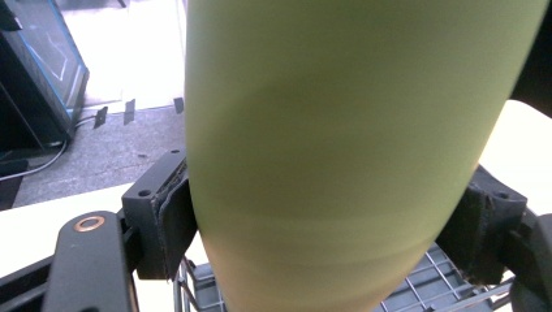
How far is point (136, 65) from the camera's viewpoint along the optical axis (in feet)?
6.108

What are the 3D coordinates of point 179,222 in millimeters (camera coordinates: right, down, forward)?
(-27, 19, 78)

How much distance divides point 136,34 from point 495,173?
98.64 inches

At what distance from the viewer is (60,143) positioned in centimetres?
123.8

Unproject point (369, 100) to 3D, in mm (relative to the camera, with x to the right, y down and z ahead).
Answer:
(15, -9, 47)

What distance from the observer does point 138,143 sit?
1341 millimetres

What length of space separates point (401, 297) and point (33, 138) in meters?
1.450

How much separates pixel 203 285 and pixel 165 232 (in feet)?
0.553

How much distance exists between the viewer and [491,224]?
7.0 centimetres

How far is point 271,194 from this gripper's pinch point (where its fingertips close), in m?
0.056

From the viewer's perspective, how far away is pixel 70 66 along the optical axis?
4.697 ft

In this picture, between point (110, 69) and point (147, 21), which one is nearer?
point (110, 69)

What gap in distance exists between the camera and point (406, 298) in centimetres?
22.4

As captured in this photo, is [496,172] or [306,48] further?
[496,172]

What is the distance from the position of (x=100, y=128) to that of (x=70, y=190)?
1.289ft

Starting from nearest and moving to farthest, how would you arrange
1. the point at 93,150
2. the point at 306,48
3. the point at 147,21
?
1. the point at 306,48
2. the point at 93,150
3. the point at 147,21

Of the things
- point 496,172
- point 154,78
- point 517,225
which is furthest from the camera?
point 154,78

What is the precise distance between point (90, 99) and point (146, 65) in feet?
1.473

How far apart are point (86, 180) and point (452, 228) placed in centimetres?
138.1

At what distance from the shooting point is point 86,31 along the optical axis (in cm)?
218.7

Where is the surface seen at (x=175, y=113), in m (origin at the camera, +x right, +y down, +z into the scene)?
(-0.544, -0.229, 1.518)

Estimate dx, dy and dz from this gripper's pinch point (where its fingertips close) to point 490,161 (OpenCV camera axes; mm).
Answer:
(268, 0, 251)

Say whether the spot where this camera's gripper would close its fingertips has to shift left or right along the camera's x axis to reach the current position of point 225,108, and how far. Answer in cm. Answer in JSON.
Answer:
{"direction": "left", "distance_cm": 1.9}

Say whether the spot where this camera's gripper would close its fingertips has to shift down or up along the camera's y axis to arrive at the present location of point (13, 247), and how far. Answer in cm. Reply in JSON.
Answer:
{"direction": "down", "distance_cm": 7.9}

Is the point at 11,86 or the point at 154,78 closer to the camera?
the point at 11,86

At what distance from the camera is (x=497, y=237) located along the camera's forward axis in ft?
0.234

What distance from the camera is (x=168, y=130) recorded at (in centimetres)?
141.6
